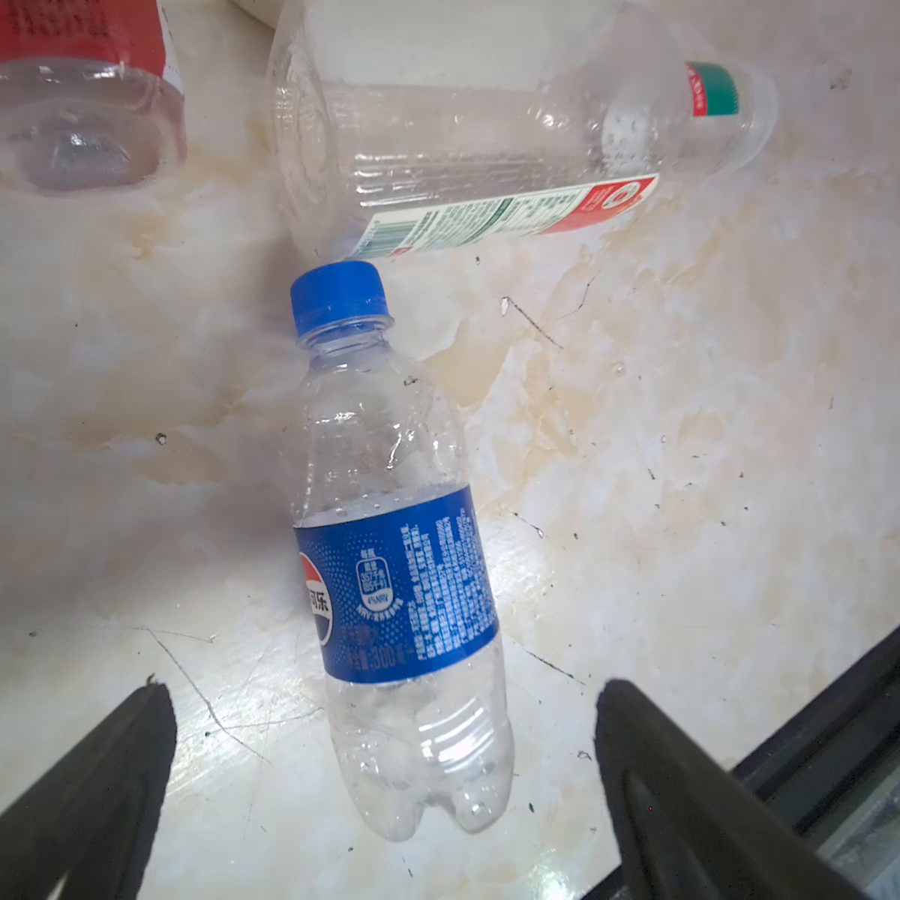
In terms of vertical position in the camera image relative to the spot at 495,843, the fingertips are further up.
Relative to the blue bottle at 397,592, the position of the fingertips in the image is lower.
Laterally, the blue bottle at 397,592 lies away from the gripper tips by 5 millimetres to the right.
